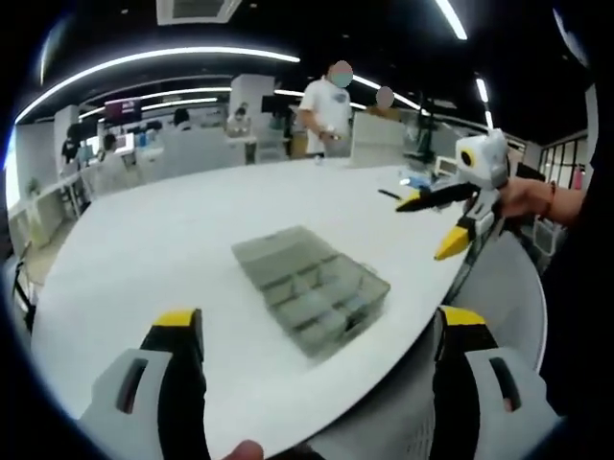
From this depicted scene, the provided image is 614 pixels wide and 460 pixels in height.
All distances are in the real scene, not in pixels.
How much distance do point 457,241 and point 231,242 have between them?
1.417ft

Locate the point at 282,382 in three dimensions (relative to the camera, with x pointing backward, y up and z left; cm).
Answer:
(-18.8, -19.1, 4.0)

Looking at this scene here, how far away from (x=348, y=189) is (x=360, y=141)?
539 mm

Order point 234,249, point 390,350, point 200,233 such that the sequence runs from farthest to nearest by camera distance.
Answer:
point 200,233, point 234,249, point 390,350

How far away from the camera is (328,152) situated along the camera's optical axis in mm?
1592

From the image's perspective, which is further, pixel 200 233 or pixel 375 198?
pixel 375 198

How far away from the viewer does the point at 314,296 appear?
0.265m

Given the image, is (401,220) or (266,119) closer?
(401,220)

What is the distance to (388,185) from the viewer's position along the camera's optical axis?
3.261ft

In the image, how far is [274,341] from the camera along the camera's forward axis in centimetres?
24.1

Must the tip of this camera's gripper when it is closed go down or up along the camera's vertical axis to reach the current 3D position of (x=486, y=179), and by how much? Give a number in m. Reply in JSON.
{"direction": "up", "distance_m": 0.109}

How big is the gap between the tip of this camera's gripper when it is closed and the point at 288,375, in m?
0.157

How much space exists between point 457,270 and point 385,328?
0.884 feet

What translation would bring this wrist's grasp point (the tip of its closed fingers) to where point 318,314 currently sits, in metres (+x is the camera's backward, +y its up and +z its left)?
(-0.122, -0.067, -0.007)

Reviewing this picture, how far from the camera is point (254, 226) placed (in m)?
0.518

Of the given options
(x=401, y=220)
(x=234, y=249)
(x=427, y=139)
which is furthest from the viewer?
(x=427, y=139)

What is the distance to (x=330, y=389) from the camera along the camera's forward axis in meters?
0.184

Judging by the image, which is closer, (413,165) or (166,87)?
(413,165)

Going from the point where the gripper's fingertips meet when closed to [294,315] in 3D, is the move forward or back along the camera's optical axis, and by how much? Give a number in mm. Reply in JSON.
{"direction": "forward", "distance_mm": 116}

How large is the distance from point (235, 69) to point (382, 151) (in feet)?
14.371

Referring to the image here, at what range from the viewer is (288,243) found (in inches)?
15.61

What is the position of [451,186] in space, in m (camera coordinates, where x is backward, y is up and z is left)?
(-0.261, 0.058, -0.210)

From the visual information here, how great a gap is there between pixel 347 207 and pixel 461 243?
0.501 meters

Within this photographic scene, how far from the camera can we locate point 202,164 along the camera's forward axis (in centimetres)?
109.5

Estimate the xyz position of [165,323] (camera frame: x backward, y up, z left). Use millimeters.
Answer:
(-69, -47, 71)

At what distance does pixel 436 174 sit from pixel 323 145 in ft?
2.931

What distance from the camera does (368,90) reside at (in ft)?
13.451
